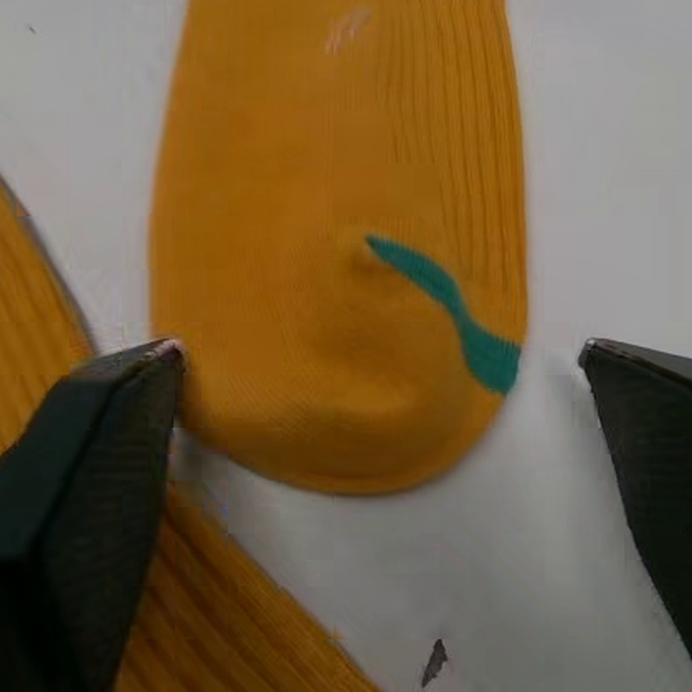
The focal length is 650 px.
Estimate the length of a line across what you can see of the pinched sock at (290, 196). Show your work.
Physical size: about 7.2 cm
Endpoints: (156, 196), (522, 196)
Size in pixels = 522 - 156 = 366 px
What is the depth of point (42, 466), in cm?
6.3
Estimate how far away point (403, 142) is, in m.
0.130
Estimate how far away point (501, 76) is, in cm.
14.5
